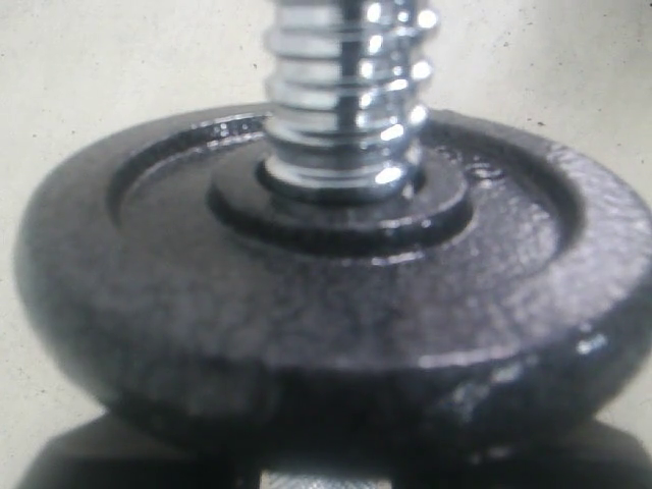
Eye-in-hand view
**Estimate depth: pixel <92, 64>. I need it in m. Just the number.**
0.267

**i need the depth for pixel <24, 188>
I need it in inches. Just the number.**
10.3

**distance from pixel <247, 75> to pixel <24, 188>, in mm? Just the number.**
129

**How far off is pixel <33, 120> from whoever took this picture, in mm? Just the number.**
267

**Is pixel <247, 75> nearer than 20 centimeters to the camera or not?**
No

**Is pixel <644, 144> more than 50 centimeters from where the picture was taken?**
No

